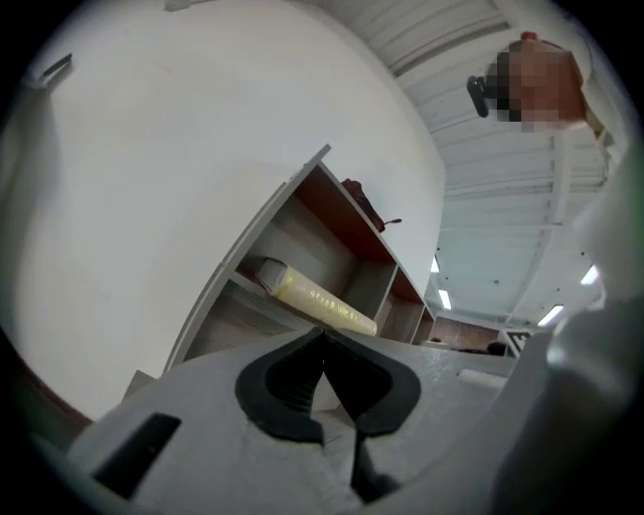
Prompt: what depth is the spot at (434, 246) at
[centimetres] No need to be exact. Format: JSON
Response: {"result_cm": 87}

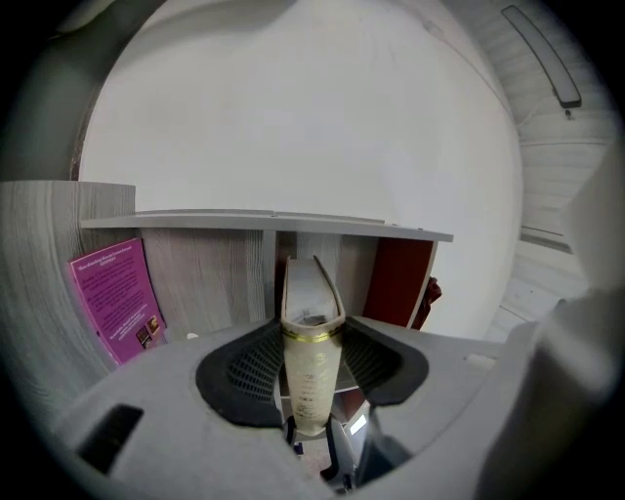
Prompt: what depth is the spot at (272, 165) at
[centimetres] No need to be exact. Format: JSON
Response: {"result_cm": 23}

